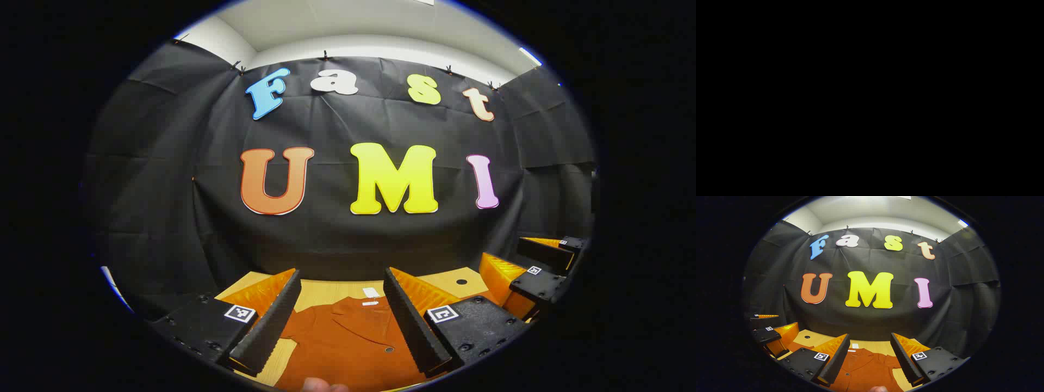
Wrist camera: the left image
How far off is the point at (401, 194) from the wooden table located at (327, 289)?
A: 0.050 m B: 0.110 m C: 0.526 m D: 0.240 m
C

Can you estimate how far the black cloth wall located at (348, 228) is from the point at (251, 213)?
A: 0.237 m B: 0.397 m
B

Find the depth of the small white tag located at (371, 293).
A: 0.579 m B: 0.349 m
A

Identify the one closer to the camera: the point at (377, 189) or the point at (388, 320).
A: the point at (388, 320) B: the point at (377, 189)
A

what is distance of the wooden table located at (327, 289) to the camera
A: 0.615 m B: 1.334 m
A

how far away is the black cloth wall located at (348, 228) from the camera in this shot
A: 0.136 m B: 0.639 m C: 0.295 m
B

